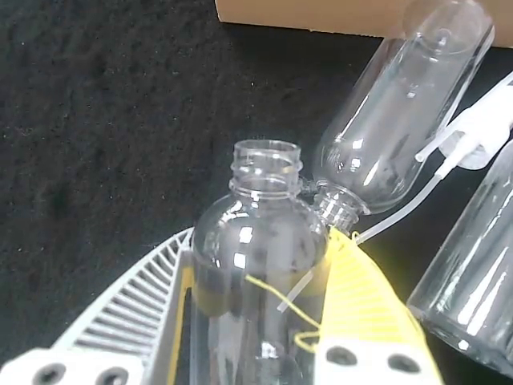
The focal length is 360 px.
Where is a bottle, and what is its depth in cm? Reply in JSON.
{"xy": [259, 232], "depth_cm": 10.6}
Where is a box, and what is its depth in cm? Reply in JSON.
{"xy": [369, 18], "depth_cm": 17.4}
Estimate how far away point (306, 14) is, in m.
0.181
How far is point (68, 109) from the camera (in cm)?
19.8
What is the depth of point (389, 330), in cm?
8.3
